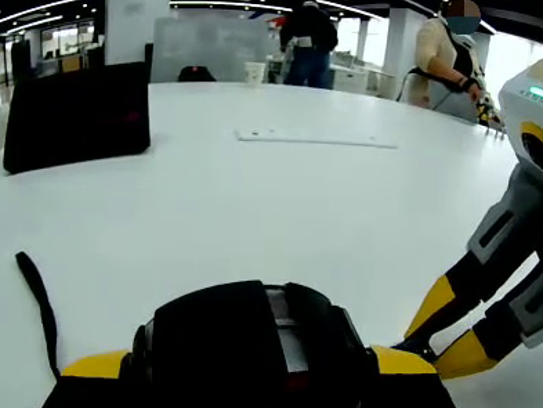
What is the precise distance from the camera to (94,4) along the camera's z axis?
3744 mm

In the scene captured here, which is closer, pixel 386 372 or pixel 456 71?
pixel 386 372

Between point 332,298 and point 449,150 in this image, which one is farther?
point 449,150

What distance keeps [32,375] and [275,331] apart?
152mm

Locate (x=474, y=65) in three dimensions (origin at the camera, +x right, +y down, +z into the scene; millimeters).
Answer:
(1062, -728, 1133)

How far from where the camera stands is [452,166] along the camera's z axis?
19.53 inches

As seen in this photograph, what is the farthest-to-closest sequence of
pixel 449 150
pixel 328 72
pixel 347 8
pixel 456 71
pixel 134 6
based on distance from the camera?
pixel 347 8 → pixel 134 6 → pixel 328 72 → pixel 456 71 → pixel 449 150

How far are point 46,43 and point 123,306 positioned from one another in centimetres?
636.8

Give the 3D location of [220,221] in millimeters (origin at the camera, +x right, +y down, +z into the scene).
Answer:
(-45, 16, 258)

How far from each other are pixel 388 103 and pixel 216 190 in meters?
0.995

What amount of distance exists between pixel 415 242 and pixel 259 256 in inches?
6.23

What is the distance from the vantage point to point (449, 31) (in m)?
1.083

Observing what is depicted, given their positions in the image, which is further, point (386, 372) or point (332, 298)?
point (332, 298)

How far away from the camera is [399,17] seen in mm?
4639

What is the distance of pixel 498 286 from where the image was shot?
12.8 centimetres

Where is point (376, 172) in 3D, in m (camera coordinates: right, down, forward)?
(0.151, -0.047, 0.404)

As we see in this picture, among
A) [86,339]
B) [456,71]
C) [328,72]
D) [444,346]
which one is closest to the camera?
[86,339]

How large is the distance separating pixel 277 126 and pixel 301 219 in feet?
0.979

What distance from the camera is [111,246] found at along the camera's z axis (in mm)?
210

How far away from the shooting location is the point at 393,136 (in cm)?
60.1

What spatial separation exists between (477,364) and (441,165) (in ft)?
1.538

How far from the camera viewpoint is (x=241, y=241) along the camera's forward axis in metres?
0.238

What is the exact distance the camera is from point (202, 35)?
96.2 centimetres
